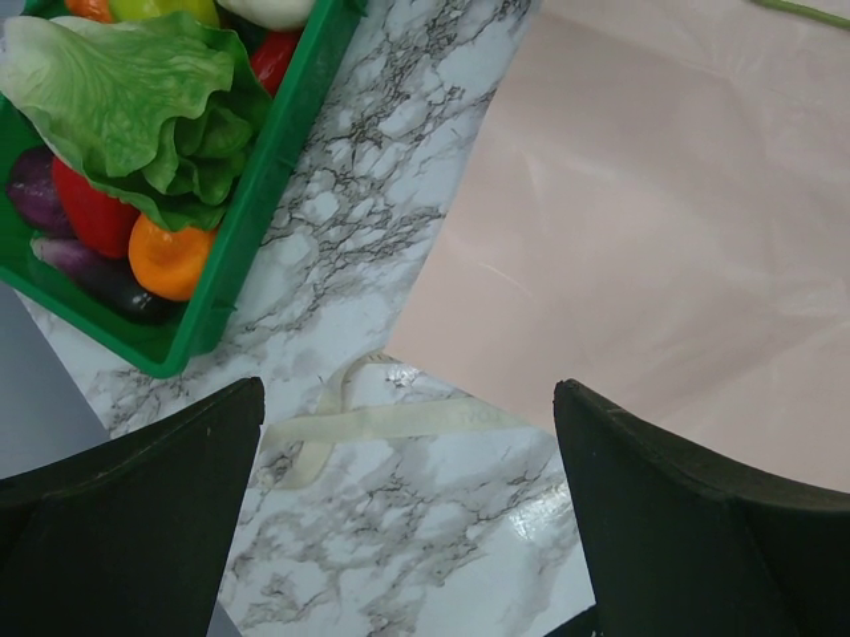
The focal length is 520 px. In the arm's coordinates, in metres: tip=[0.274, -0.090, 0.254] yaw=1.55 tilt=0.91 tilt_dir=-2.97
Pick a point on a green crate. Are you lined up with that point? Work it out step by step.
Green crate: at (161, 351)
Going straight down, the gripper lands at: (502, 355)
Gap right in the picture ≈ -0.263 m
Gap up in the picture ≈ 0.004 m
Picture right, in the arm's axes = (cos(yaw), sin(yaw)) = (cos(1.55), sin(1.55)) = (0.021, 1.000)
Picture up, in the arm's axes = (-sin(yaw), cos(yaw)) = (-1.000, 0.021)
Move = gap right · picture right + gap up · picture up = -0.263 · (0.021, 1.000) + 0.004 · (-1.000, 0.021) = (-0.010, -0.263) m
New position = tip + move = (0.274, -0.090) + (-0.010, -0.263) = (0.264, -0.353) m
Distance to move = √((-0.010)² + (-0.263)²) = 0.263 m
Lined up (within 0.02 m)? 0.263 ≥ 0.02, so no
